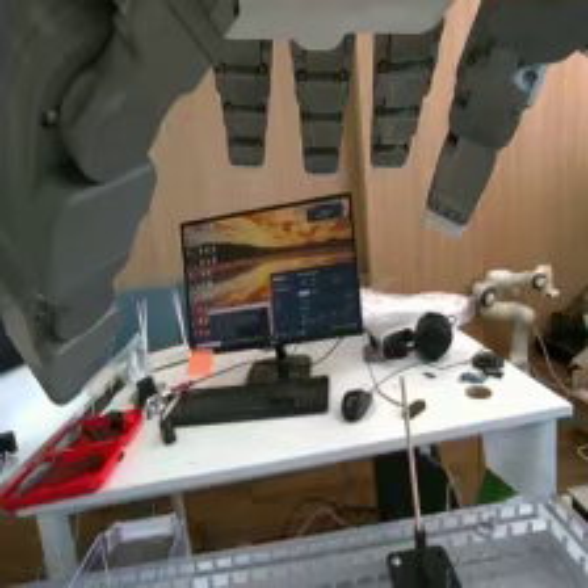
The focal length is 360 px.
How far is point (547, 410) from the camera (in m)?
0.74
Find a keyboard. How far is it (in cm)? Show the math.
Position in the image: (295, 397)
Endpoints: (171, 410), (327, 394)
Span in pixels = sqrt((327 - 171)^2 + (410 - 394)^2) = 157 px
Actual span ≈ 41.8 cm
Distance from the camera = focal length * actual span / span in pixels = 360 * 41.8 / 157 = 95.8 cm
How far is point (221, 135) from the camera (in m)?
2.55
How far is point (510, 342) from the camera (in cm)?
262.7
